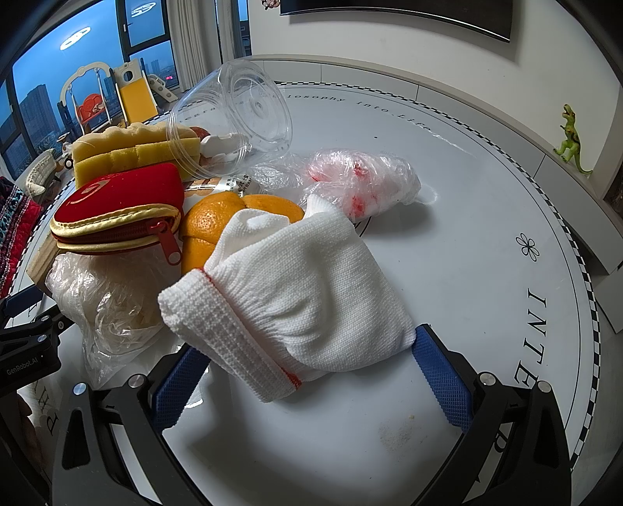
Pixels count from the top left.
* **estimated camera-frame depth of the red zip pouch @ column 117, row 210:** 0.069 m
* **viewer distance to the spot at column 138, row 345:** 0.097 m
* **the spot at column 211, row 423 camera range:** 0.086 m
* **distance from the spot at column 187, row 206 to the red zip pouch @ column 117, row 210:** 0.035 m
